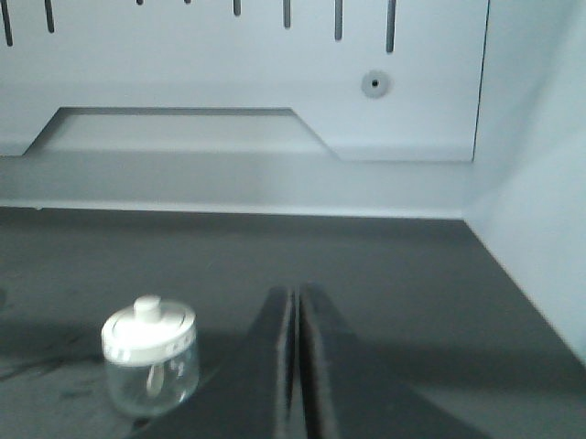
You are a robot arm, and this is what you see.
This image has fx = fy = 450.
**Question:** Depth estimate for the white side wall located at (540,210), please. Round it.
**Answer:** About 62 cm.

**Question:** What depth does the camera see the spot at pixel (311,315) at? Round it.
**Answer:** About 10 cm.

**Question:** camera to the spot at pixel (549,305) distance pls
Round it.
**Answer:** About 58 cm.

